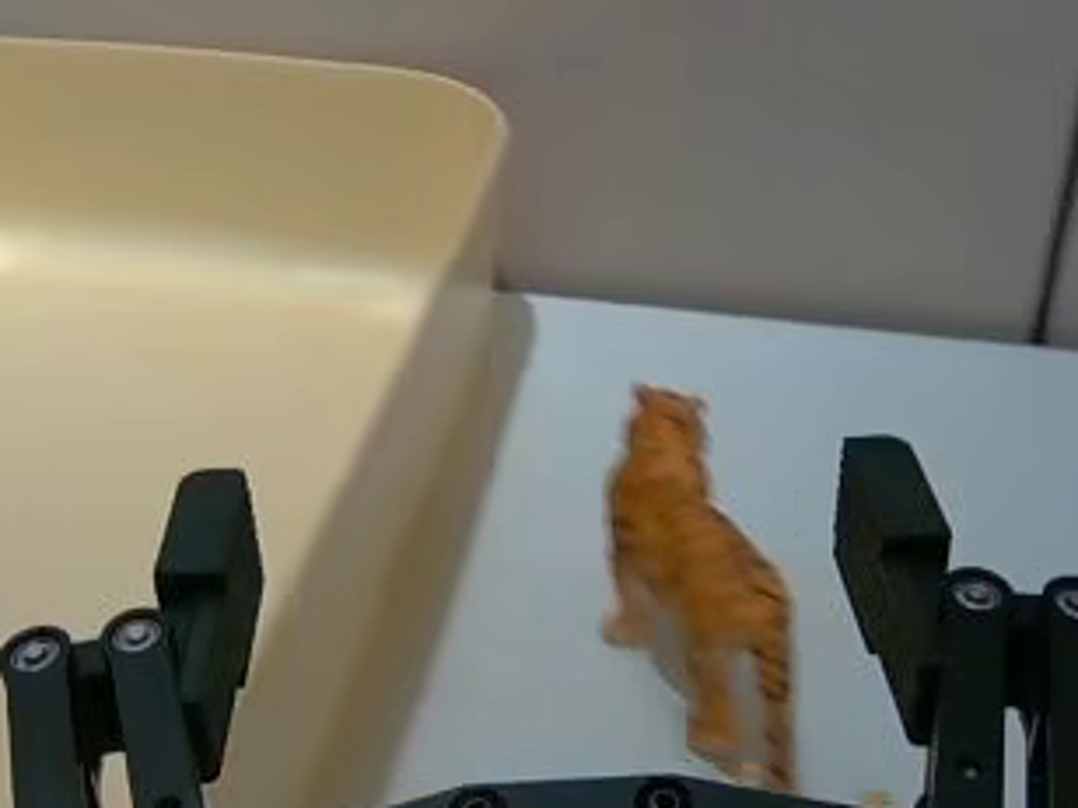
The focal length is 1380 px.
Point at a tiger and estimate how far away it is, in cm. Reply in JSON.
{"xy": [684, 568], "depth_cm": 30.1}
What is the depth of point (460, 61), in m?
0.464
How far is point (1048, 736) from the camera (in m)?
0.140
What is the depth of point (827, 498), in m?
0.399
